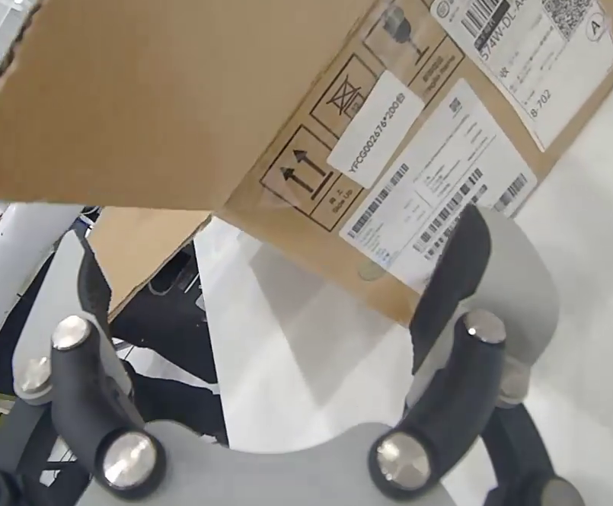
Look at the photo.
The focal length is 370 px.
Out of the labelled side wall near column 418, row 94 and the surface at column 498, row 317, which one is the farther away?
the labelled side wall near column 418, row 94
Of the surface at column 231, row 400 and the surface at column 454, row 85, which has the smaller depth?
the surface at column 454, row 85
Which has the larger depth value, the surface at column 602, row 251 or the surface at column 282, row 310?
the surface at column 282, row 310
How far is the surface at column 602, row 251 away from the labelled side wall near column 418, row 94?
12.3 centimetres
